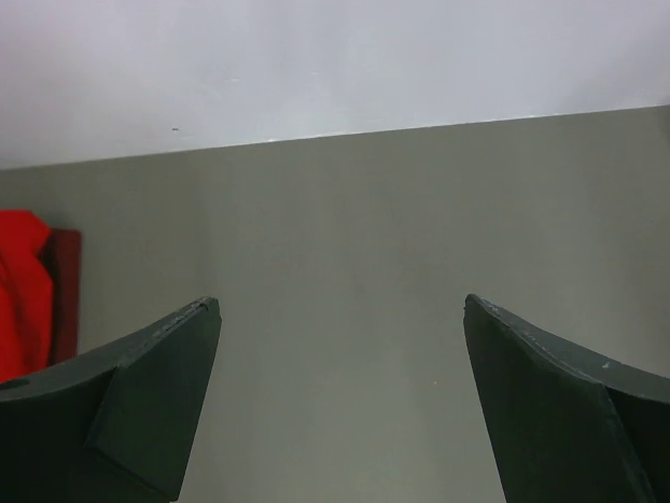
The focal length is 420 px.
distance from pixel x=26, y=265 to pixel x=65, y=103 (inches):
5
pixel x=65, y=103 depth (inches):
13
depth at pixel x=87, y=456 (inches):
3
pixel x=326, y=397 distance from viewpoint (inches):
15
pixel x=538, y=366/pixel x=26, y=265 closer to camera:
pixel x=538, y=366
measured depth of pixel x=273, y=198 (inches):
17
